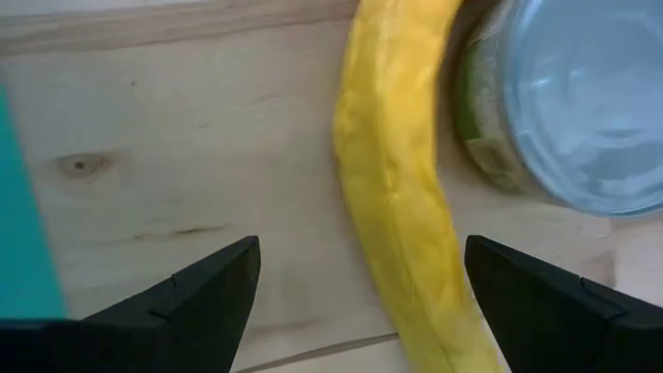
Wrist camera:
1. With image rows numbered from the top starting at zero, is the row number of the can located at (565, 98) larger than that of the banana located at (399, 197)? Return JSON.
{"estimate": "no"}
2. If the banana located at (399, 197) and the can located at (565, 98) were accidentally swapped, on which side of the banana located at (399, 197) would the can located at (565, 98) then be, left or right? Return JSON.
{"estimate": "left"}
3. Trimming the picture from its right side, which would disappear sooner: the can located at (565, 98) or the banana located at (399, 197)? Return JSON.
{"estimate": "the can"}
